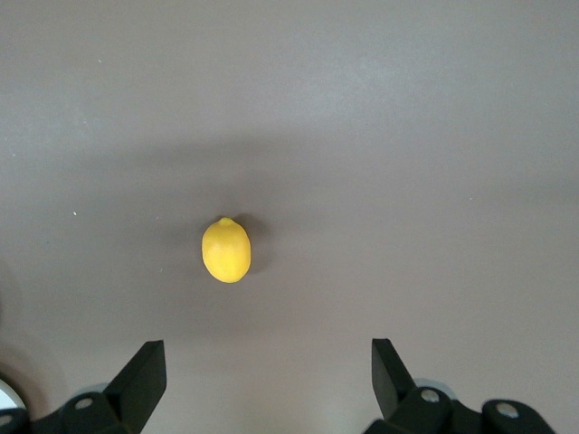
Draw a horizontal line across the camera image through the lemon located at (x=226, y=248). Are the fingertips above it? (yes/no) no
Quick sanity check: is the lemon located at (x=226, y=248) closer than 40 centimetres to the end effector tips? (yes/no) yes
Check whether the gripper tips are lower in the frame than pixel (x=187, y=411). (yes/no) no
